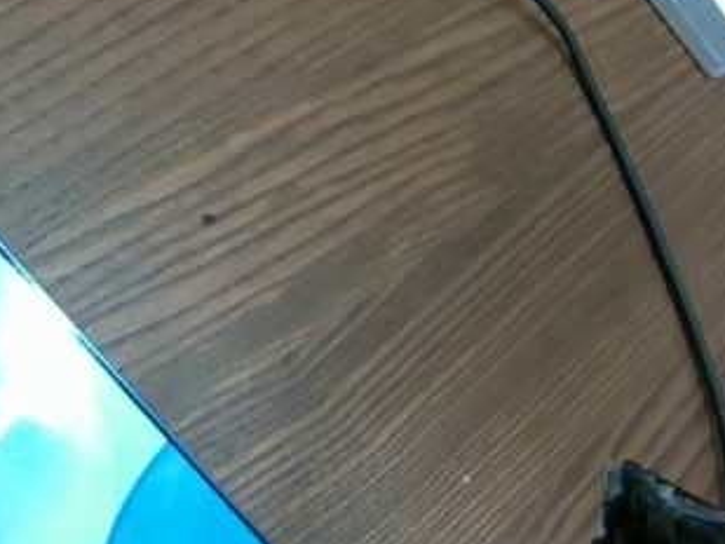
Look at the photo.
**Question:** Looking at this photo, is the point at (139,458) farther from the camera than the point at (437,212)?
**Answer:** No

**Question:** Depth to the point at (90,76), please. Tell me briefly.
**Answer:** It's 0.246 m away.

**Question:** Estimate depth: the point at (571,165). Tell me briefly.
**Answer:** It's about 0.320 m away.

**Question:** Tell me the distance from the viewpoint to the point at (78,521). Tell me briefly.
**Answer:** 0.208 m or so.

